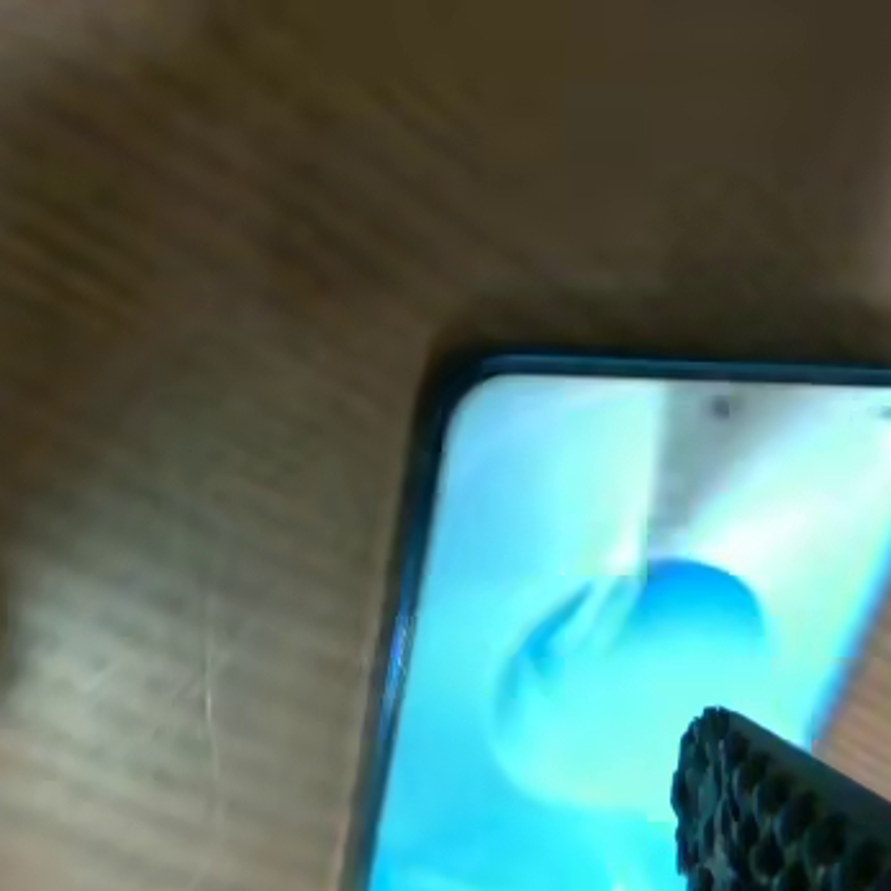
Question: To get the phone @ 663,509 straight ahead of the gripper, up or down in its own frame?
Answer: Up

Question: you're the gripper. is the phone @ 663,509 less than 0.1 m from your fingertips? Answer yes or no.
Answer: Yes

